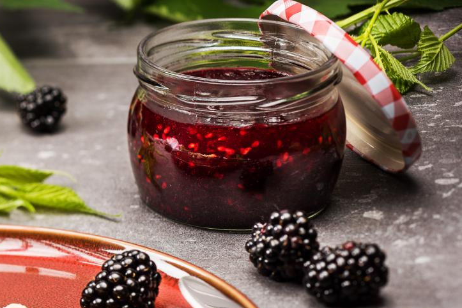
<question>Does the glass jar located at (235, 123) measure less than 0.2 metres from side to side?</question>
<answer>yes</answer>
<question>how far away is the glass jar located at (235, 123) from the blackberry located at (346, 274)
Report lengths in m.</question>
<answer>0.068</answer>
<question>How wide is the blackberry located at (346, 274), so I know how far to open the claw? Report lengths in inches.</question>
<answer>0.7</answer>
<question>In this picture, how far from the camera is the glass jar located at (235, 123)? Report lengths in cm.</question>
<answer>37.4</answer>
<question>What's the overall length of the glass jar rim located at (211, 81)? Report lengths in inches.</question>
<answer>2.6</answer>
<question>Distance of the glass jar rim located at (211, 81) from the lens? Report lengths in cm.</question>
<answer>37.0</answer>
